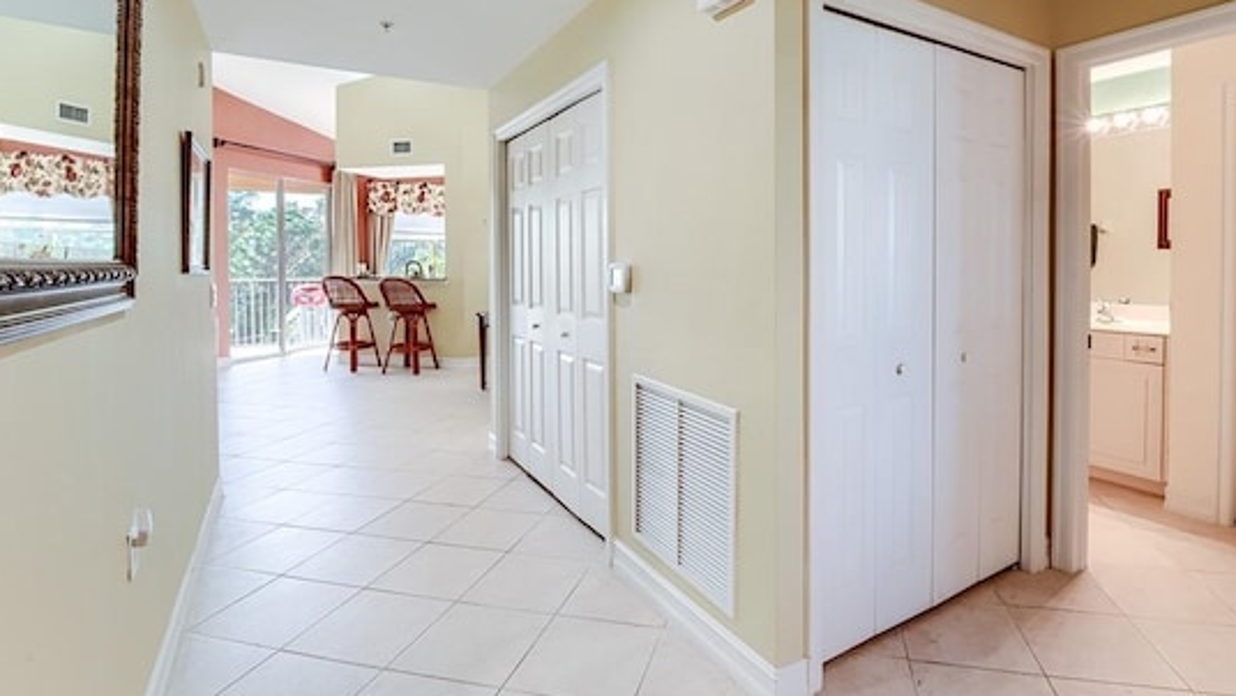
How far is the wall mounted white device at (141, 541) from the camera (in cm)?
152.5
